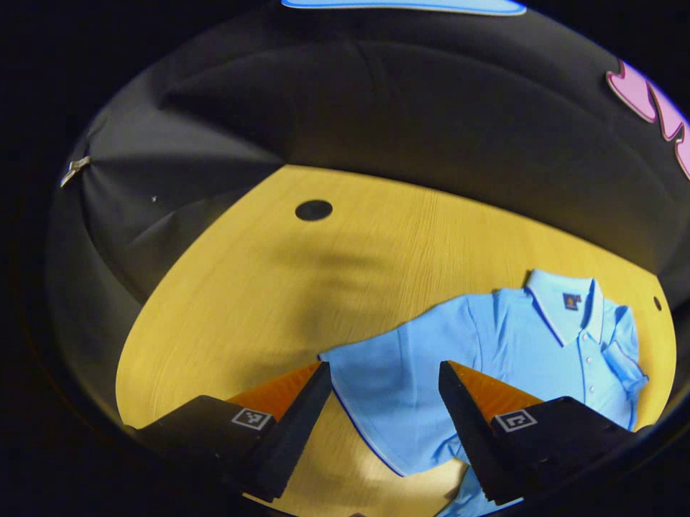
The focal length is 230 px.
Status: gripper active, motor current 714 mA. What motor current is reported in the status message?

714 mA

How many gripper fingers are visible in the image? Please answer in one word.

Two

closer one? the point at (411, 189) / the point at (348, 286)

the point at (348, 286)

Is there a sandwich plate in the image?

No, there is no sandwich plate in the image.

Depth estimate for the point at (283, 123), please. Measure in millimeters.

300 mm

distance camera the light blue polo shirt at (525, 344)
Measure in millimeters.

166 mm

Depth reading at the wooden table at (252, 301), in millimeters?

225 mm

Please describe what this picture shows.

A light blue collared shirt lies on a light wooden surface surrounded by black material, with two dark and orange gripper fingers at the lower edge of the view.

